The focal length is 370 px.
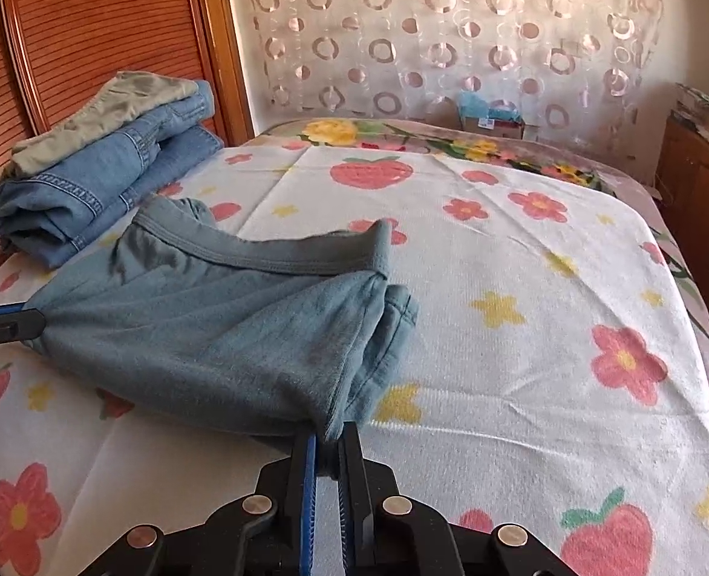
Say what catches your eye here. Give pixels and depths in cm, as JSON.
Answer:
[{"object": "white flower-and-strawberry printed bedspread", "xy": [539, 301], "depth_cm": 22.5}, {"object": "grey-blue knit pants", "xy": [231, 324], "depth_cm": 18.9}]

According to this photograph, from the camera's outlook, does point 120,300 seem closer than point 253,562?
No

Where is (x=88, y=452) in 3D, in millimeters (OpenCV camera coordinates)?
(-141, 83, 151)

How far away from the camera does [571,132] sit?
5.229 ft

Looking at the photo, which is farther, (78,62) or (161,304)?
(78,62)

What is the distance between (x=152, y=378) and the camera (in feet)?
0.52

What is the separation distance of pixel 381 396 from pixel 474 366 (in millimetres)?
54

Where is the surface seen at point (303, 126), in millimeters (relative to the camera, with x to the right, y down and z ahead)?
(-184, -632, 1371)

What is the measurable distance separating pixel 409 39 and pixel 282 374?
201.8 centimetres

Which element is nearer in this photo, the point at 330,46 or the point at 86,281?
the point at 86,281

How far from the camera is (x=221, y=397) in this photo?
0.491ft

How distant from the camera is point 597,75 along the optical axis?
1.36 m

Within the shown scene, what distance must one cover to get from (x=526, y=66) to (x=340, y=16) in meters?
0.97

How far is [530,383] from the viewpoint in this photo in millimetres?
178

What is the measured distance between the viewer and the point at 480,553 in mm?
62

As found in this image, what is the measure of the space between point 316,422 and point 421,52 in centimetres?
202.8

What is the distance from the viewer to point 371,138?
1.23 metres

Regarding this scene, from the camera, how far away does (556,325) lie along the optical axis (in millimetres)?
209
